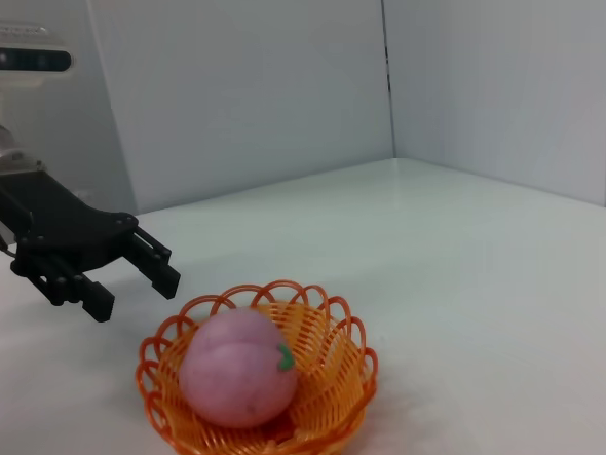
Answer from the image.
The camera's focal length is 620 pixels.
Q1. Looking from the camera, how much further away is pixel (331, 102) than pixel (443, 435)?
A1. Depth difference is 0.56 metres.

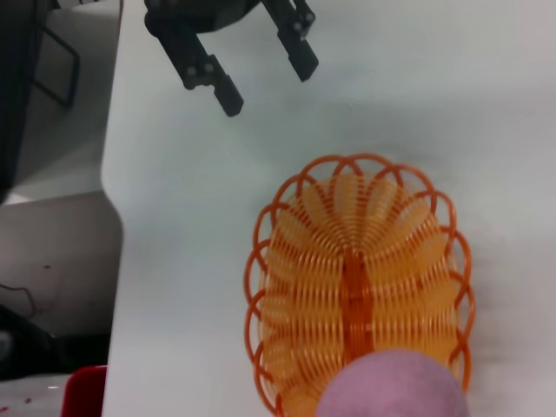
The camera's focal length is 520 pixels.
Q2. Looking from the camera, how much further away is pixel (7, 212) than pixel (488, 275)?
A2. Depth difference is 0.34 metres.

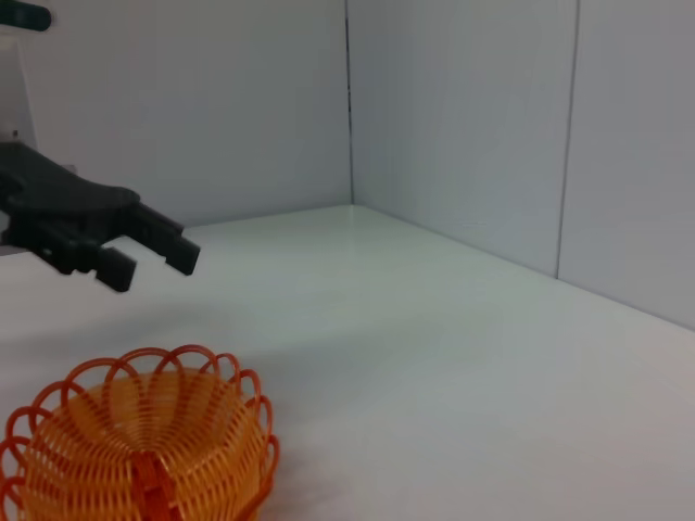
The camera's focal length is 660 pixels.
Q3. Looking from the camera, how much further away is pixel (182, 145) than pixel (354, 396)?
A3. Depth difference is 0.39 metres.

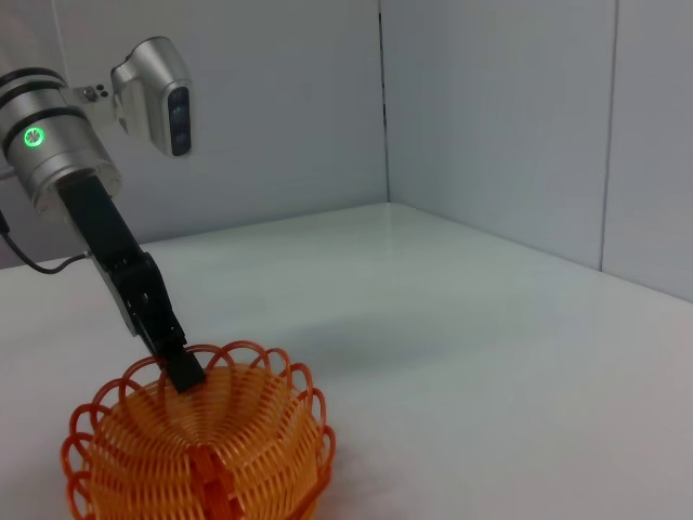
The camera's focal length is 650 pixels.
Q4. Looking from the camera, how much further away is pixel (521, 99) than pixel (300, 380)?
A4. Depth difference is 0.20 metres.

